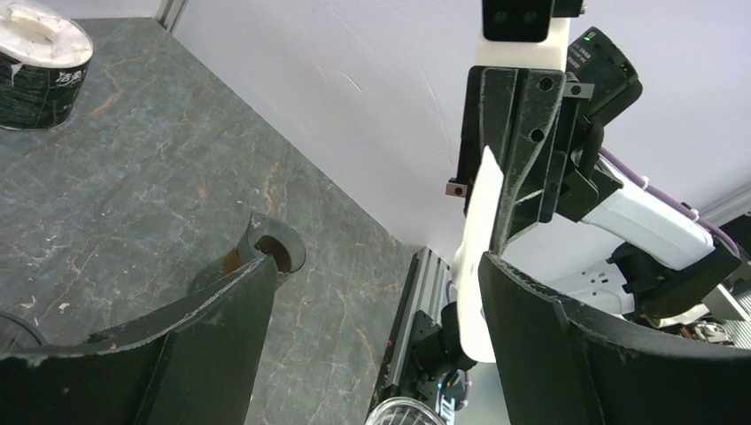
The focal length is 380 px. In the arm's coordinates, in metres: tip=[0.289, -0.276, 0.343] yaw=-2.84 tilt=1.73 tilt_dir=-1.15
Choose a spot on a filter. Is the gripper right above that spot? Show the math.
Filter: at (479, 240)
Spot straight below the gripper: below the picture
Offset right in the picture ≈ 0.048 m
Offset up in the picture ≈ 0.028 m
Picture right, in the arm's axes = (cos(yaw), sin(yaw)) = (cos(-2.84), sin(-2.84)) = (-0.955, -0.297)
Picture up, in the arm's axes = (-sin(yaw), cos(yaw)) = (0.297, -0.955)
Move = offset right * picture right + offset up * picture up = 0.048 * (-0.955, -0.297) + 0.028 * (0.297, -0.955) = (-0.038, -0.041) m
Goal = tip + move = (0.289, -0.276) + (-0.038, -0.041) = (0.251, -0.317) m
Distance to move = sqrt((-0.038)^2 + (-0.041)^2) = 0.056 m
Lined up (within 0.02 m)? 0.056 >= 0.02, so no
